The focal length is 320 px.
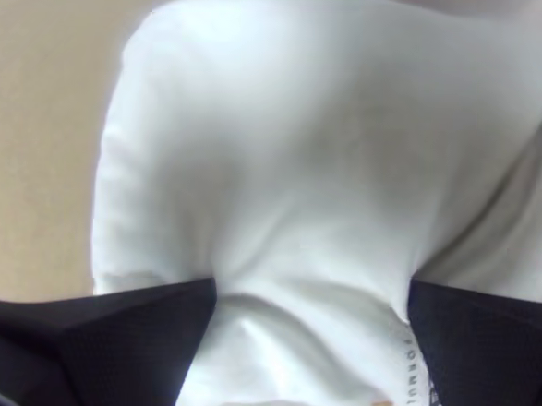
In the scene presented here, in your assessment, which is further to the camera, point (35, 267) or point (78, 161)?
point (78, 161)

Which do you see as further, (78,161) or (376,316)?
(78,161)

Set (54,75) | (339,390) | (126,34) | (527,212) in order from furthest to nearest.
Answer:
1. (126,34)
2. (54,75)
3. (527,212)
4. (339,390)

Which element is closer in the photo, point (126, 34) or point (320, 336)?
point (320, 336)

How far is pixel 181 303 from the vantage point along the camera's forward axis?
0.279 feet

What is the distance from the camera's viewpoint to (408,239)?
0.12m

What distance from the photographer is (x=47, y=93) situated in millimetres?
147

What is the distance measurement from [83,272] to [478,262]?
0.18 metres

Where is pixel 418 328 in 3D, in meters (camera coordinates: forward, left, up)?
(0.090, -0.047, -0.041)

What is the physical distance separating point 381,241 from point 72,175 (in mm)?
148

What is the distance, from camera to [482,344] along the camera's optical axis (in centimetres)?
5.6

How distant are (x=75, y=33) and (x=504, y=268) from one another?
28.8 centimetres

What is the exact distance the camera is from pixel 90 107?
0.506 ft

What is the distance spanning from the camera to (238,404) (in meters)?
0.10

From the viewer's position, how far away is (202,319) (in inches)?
3.87

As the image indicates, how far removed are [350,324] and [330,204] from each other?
0.04 metres

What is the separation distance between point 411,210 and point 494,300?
0.212 feet

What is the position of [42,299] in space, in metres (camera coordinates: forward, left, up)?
(0.116, 0.109, -0.044)

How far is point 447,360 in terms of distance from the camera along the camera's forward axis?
0.235 feet

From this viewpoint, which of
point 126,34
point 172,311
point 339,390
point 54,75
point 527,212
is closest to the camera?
point 172,311

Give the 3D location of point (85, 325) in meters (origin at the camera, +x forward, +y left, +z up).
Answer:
(0.049, 0.035, -0.022)

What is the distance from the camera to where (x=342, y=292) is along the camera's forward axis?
109mm

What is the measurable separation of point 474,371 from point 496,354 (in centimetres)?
1.1
